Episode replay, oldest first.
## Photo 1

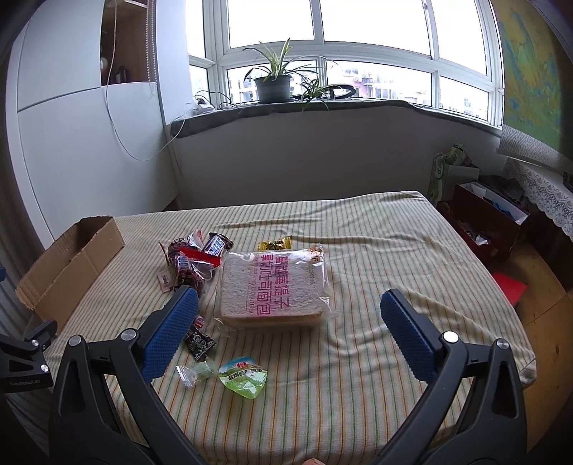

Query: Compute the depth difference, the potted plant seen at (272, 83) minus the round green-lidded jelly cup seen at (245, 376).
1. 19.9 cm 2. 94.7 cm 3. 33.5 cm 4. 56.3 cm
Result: 4
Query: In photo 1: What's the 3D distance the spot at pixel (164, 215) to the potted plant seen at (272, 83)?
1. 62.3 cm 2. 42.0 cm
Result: 1
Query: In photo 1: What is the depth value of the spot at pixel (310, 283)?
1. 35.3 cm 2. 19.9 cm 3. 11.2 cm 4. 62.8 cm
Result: 2
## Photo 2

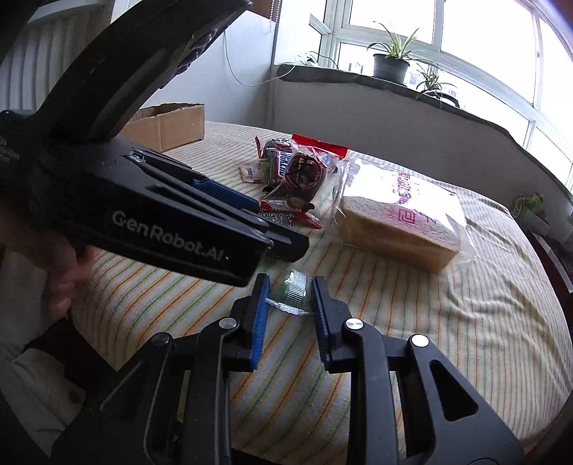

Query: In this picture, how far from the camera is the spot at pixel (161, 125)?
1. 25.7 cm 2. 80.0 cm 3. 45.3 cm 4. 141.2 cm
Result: 1
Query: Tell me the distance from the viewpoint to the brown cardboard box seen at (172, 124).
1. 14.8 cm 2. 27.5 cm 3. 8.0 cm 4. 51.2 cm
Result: 2
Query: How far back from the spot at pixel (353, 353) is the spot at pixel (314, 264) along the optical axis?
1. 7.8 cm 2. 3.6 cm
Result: 1
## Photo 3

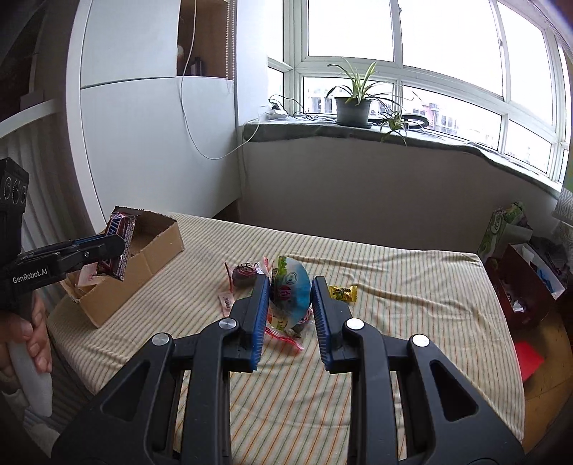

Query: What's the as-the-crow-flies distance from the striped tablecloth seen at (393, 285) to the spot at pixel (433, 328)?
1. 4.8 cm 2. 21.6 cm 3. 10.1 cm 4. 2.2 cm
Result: 3
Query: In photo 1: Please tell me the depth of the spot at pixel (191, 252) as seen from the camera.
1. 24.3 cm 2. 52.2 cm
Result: 1
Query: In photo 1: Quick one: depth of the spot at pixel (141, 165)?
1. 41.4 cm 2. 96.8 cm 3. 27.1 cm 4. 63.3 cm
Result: 4
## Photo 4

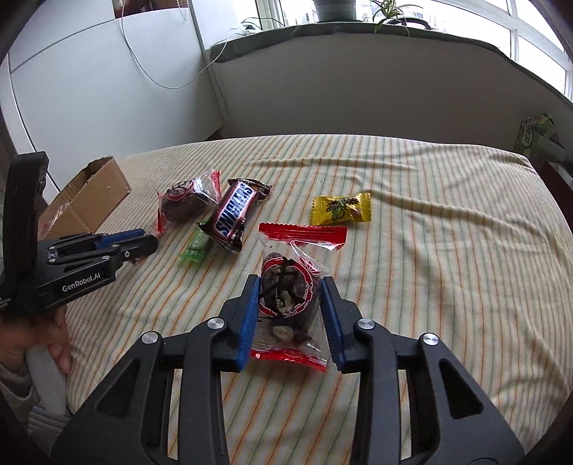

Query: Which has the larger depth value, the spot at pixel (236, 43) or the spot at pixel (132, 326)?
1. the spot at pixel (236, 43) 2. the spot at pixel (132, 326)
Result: 1
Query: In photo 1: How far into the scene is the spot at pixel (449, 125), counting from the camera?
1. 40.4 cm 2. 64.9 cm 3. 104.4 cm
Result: 2
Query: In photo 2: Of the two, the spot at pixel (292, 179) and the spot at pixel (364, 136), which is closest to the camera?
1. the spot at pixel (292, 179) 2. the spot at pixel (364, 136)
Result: 1
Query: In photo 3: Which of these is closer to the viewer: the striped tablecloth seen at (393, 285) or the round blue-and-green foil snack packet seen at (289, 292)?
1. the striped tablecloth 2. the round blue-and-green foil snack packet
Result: 2
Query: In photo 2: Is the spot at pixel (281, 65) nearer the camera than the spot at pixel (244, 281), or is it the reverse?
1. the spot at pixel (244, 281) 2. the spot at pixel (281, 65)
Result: 1
